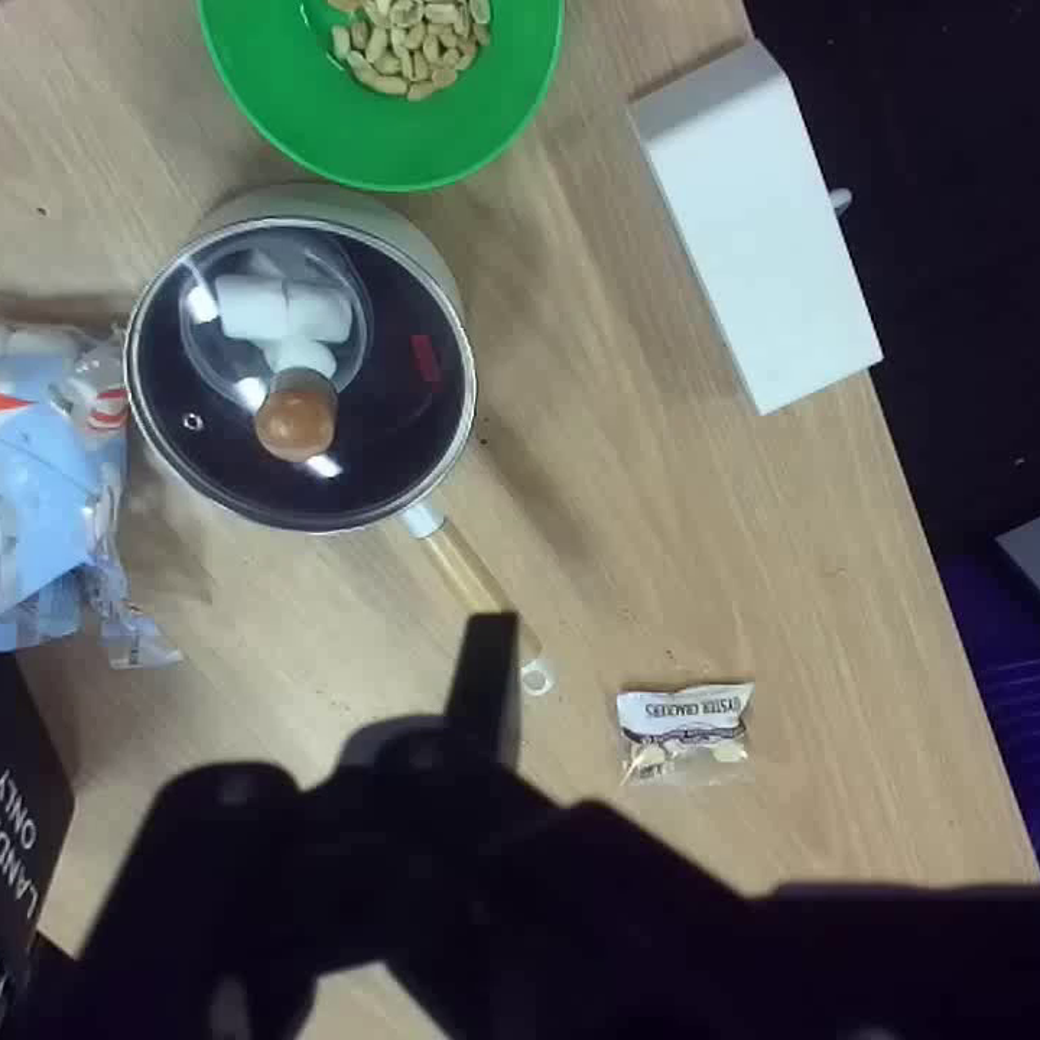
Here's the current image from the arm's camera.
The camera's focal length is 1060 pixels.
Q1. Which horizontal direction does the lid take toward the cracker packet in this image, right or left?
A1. right

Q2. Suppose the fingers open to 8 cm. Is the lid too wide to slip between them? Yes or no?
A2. Yes

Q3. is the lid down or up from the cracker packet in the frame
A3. up

